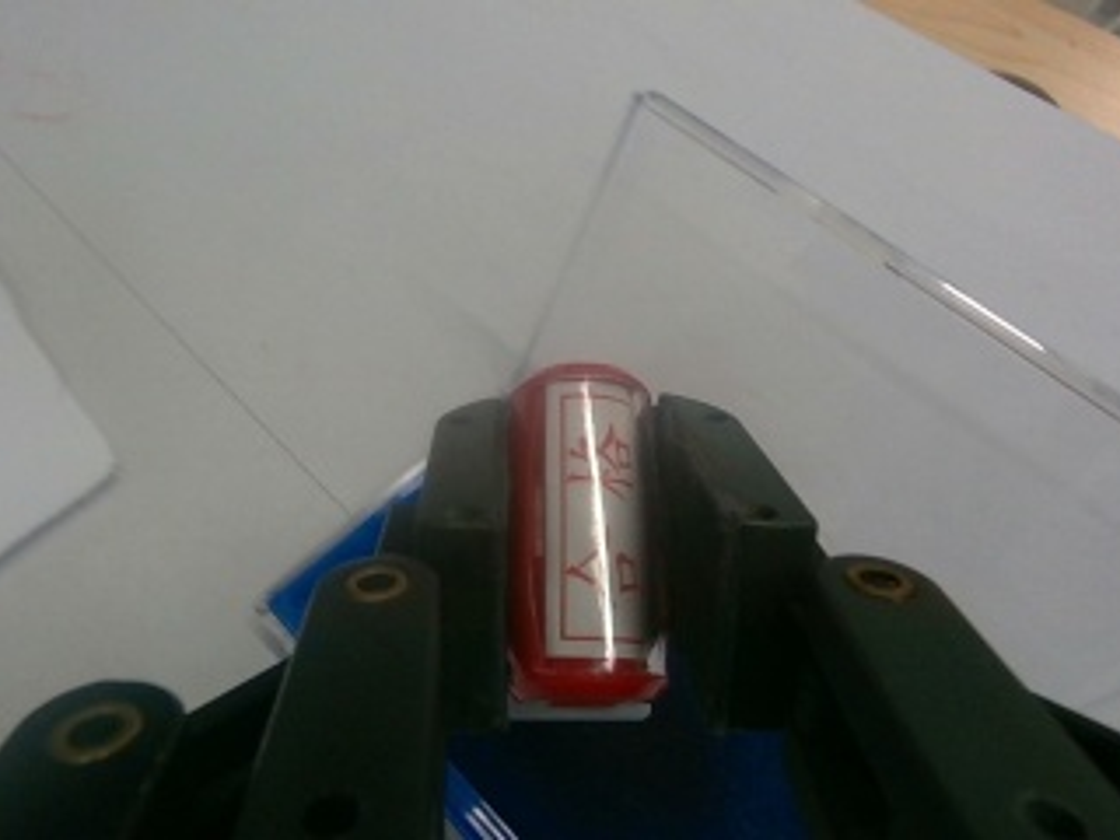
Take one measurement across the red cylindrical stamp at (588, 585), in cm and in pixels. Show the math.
Actual size ≈ 4.1 cm
Opposite edges: (588, 365), (588, 705)
Size in pixels = 705 − 365 = 340 px
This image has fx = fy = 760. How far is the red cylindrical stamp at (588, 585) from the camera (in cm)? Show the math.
Distance = focal length × actual size ÷ size in pixels = 760 × 4.1 ÷ 340 = 9.2 cm
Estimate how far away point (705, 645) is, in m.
0.078
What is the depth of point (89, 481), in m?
0.203
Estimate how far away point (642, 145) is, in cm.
27.4
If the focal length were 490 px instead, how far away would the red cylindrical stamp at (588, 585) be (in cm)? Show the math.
Distance = focal length × actual size ÷ size in pixels = 490 × 4.1 ÷ 340 = 5.9 cm
